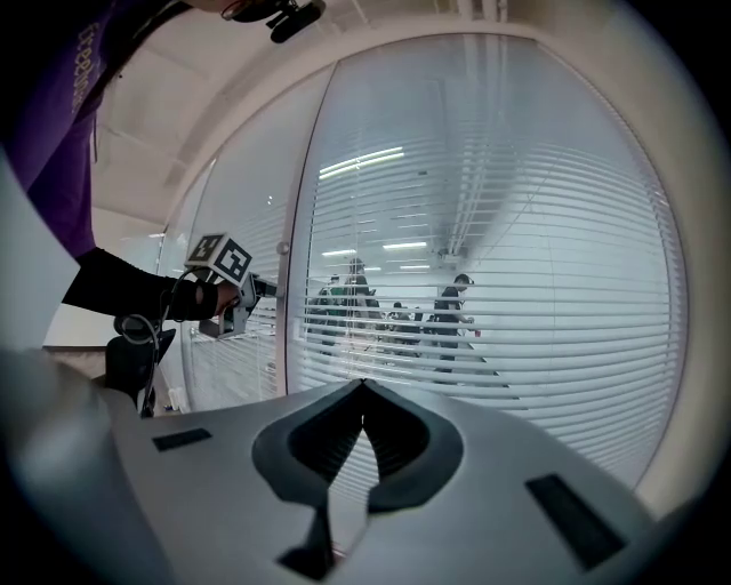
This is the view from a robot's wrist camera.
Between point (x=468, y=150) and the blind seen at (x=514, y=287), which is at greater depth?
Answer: Point (x=468, y=150).
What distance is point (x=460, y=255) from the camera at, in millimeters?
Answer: 266 millimeters.
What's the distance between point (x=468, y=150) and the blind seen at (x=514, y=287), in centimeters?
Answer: 29.4 centimeters.
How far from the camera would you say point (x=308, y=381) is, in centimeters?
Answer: 35.2 centimeters.
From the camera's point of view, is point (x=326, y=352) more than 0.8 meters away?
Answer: Nope.
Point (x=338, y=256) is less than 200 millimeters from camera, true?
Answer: Nope.
